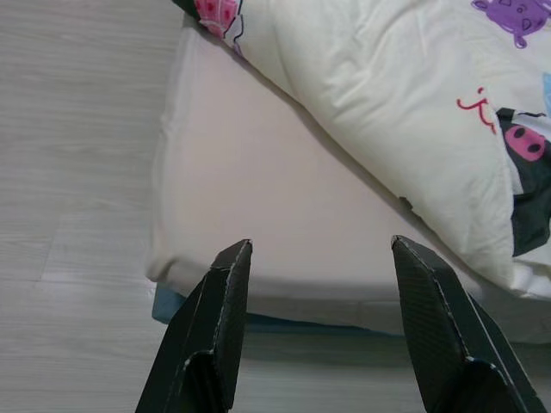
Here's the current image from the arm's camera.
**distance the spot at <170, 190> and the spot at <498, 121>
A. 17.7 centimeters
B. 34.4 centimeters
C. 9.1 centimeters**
B.

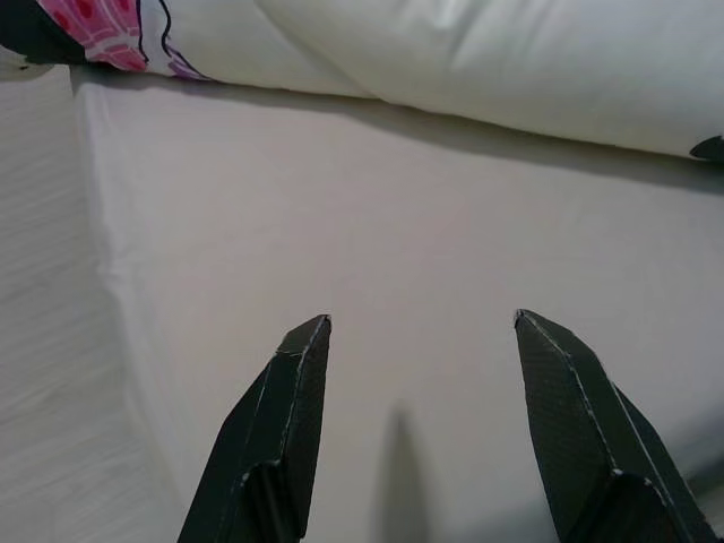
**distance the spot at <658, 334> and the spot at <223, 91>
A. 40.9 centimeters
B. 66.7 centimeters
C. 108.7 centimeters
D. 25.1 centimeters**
D.

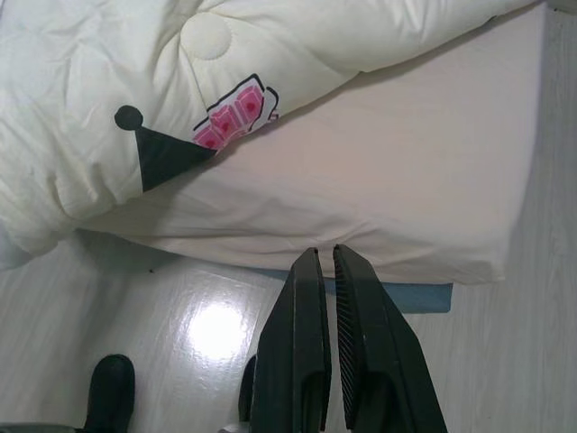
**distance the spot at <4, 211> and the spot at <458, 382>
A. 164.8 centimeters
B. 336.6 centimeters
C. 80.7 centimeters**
C.

